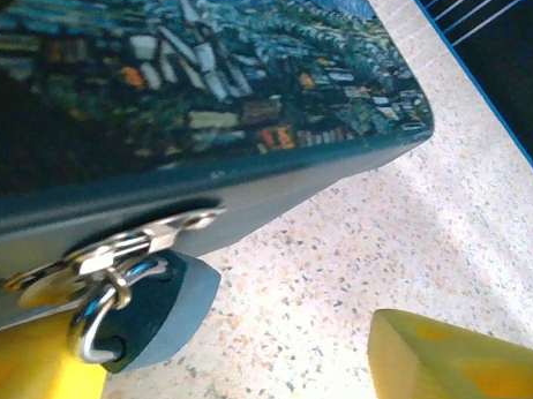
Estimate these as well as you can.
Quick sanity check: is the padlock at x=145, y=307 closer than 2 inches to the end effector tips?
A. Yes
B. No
A. Yes
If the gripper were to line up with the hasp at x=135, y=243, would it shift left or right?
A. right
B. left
B. left
